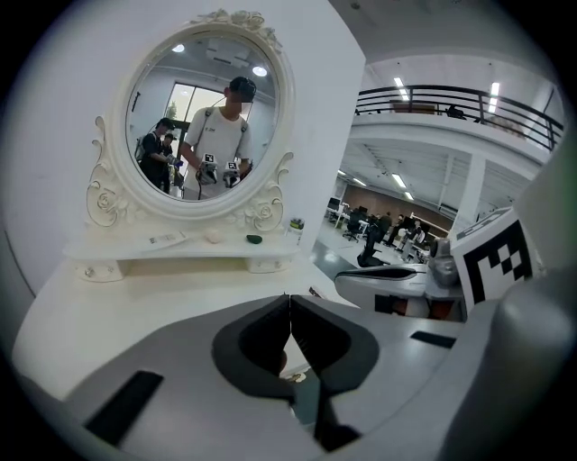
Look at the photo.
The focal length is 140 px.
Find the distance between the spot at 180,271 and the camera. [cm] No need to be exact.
Its depth is about 33 cm.

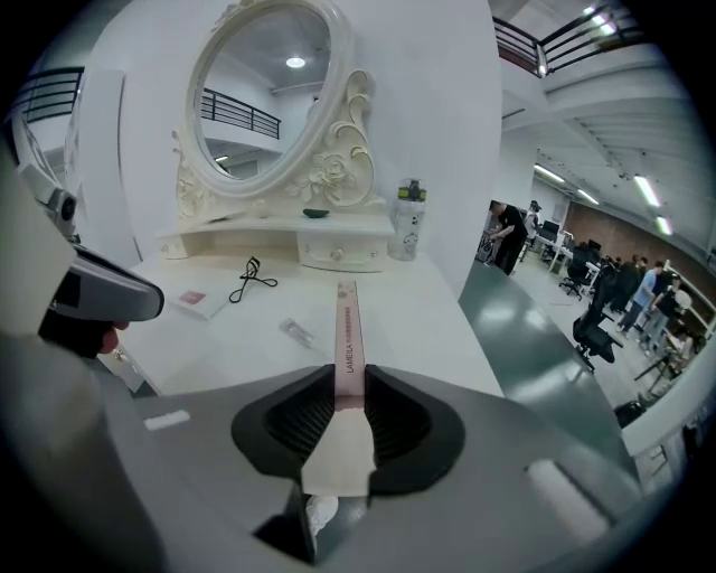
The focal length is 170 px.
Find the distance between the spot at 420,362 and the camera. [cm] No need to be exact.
Its depth is about 16 cm.

